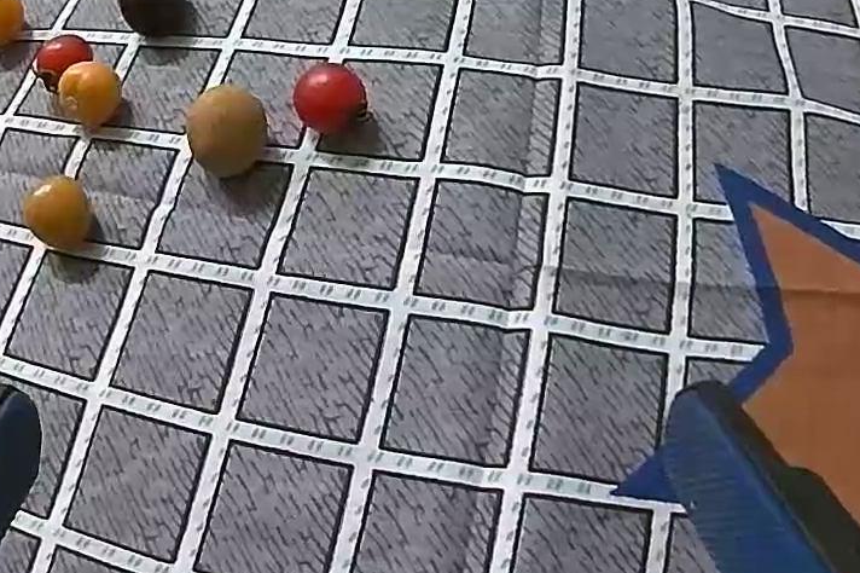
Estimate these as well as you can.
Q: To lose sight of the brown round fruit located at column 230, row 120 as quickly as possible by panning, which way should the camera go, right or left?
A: Right.
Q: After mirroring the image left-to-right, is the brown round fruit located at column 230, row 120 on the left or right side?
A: Right.
